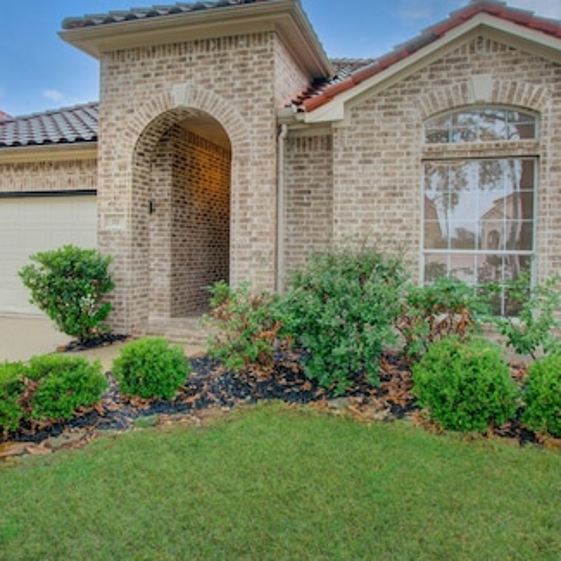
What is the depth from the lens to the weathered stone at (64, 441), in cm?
406.8
